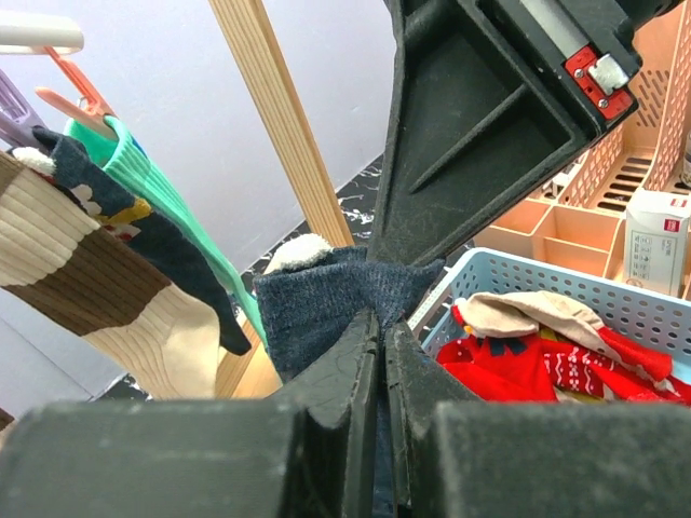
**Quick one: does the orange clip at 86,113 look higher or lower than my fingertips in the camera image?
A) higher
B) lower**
A) higher

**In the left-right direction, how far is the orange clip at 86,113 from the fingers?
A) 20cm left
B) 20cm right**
A) 20cm left

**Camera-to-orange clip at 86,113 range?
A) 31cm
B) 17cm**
A) 31cm

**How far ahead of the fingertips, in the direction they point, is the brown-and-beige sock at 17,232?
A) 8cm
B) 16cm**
A) 8cm

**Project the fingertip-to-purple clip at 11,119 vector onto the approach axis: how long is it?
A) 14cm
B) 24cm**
A) 14cm

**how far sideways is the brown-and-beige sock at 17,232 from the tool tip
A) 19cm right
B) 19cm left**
B) 19cm left

